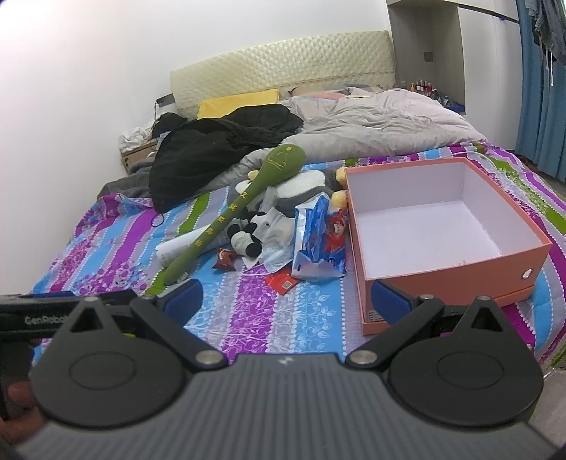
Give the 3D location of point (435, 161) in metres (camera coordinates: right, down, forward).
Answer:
(0.345, -0.132, 0.532)

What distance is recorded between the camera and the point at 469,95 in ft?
4.84

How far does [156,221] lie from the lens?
0.78 meters

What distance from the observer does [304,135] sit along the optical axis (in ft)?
2.84

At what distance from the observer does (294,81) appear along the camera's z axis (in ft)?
6.12

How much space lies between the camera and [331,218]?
499mm

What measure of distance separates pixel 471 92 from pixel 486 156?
1.25m

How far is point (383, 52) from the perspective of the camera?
1.71 metres

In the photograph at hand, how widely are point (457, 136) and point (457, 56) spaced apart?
4.006ft

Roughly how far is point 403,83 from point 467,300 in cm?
210.8

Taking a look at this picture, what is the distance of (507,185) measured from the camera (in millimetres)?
560

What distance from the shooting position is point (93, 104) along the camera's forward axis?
1420mm

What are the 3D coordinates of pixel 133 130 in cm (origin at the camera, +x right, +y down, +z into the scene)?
(-122.9, -70.5, 177.3)

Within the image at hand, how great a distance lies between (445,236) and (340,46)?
6.032 ft

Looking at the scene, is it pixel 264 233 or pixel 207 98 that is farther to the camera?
pixel 207 98

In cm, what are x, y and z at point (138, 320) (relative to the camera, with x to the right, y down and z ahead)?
(-4.8, 3.3, 7.1)

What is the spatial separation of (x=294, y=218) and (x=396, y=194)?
0.26 metres

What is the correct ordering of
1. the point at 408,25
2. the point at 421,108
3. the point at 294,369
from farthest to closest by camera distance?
the point at 408,25, the point at 421,108, the point at 294,369

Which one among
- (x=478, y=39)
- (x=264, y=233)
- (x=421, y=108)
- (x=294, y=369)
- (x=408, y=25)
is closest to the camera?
(x=294, y=369)

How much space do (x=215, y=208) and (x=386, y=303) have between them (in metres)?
0.70

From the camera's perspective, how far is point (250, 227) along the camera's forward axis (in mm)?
560

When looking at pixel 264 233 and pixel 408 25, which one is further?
pixel 408 25
